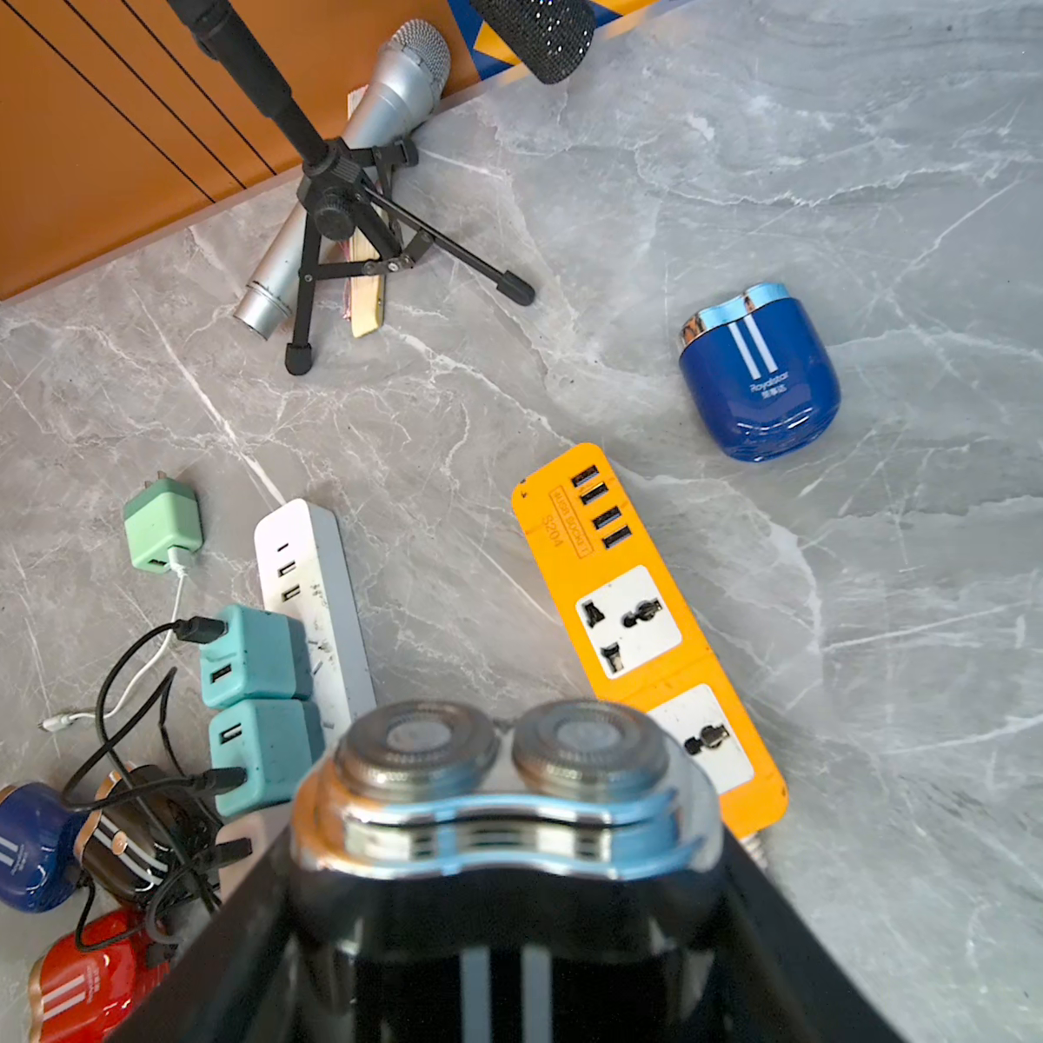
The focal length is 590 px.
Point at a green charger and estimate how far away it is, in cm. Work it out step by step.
Pixel: (160, 528)
Edge pixels: (157, 480), (169, 570)
Size in the image = sqrt((169 - 157)^2 + (570 - 480)^2) = 91 px
Actual size ≈ 5.6 cm
Depth = focal length * actual size / size in the image = 590 * 5.6 / 91 = 36.3 cm
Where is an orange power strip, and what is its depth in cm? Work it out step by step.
Pixel: (646, 631)
Edge pixels: (590, 681), (696, 622)
Size in the image = sqrt((696 - 590)^2 + (681 - 622)^2) = 121 px
Actual size ≈ 4.8 cm
Depth = focal length * actual size / size in the image = 590 * 4.8 / 121 = 23.4 cm
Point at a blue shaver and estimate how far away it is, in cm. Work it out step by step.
Pixel: (759, 388)
Edge pixels: (726, 300), (793, 451)
Size in the image = sqrt((793 - 726)^2 + (451 - 300)^2) = 165 px
Actual size ≈ 6.9 cm
Depth = focal length * actual size / size in the image = 590 * 6.9 / 165 = 24.7 cm
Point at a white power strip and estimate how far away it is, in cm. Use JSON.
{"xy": [313, 595], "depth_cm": 31.0}
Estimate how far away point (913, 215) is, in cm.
27.5
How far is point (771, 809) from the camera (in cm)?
20.3
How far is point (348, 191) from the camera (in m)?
0.314
